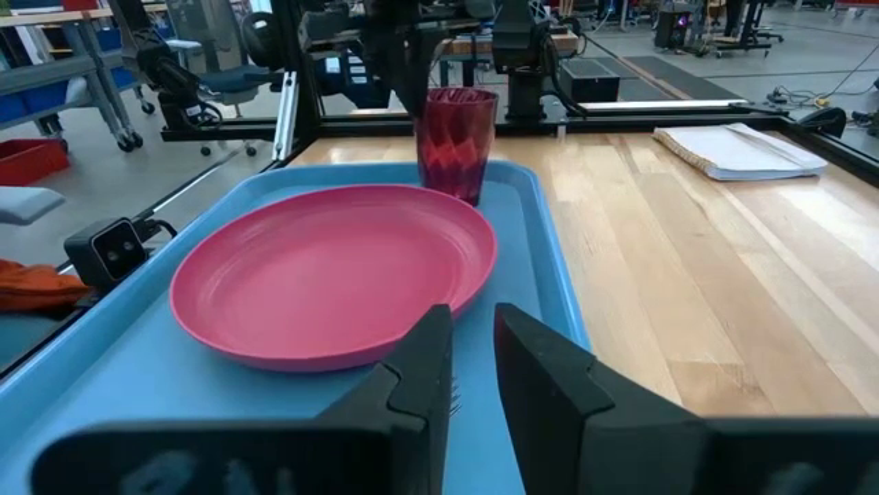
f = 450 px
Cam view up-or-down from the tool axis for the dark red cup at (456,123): up
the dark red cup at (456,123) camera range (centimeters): 41.4
